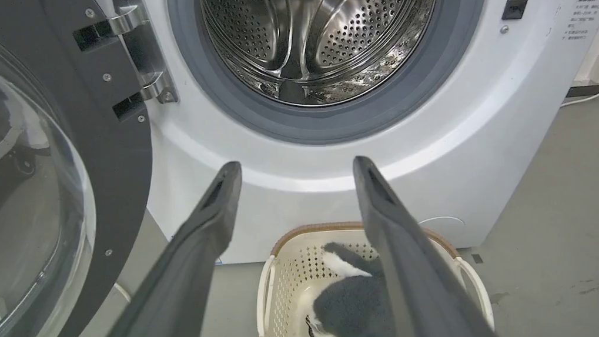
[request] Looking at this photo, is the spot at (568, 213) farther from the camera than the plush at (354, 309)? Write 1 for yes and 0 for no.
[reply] 1
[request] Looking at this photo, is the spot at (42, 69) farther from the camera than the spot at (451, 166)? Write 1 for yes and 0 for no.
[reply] 0
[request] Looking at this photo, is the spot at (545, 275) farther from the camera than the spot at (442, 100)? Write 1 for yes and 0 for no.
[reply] 1
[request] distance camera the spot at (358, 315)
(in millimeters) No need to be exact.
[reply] 415
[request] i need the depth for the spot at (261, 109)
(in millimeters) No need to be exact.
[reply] 404
